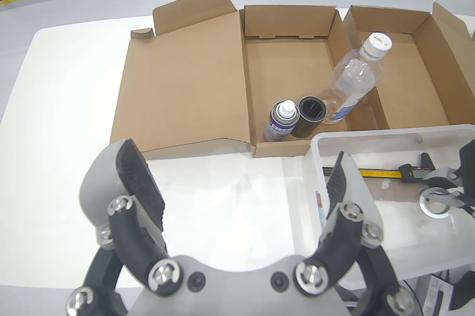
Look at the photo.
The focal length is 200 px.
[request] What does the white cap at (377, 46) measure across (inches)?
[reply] 1.4 in
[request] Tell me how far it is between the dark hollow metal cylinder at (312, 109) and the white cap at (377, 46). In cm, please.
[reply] 12.9 cm
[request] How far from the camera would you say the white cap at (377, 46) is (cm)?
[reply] 23.5 cm
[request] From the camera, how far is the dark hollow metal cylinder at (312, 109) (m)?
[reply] 0.340 m
